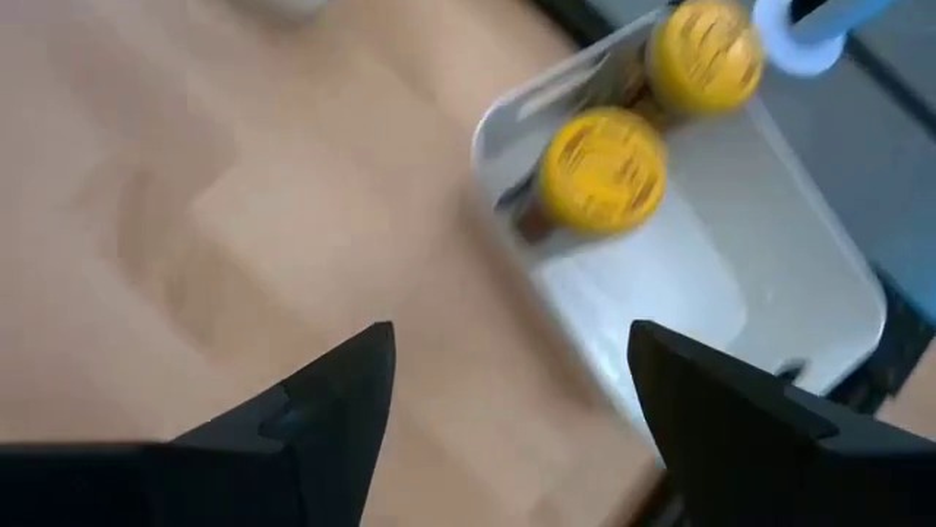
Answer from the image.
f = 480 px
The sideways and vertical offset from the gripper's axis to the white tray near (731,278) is 15.9 centimetres to the right and 6.0 centimetres down.
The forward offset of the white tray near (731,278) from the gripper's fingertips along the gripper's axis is 18.4 centimetres.
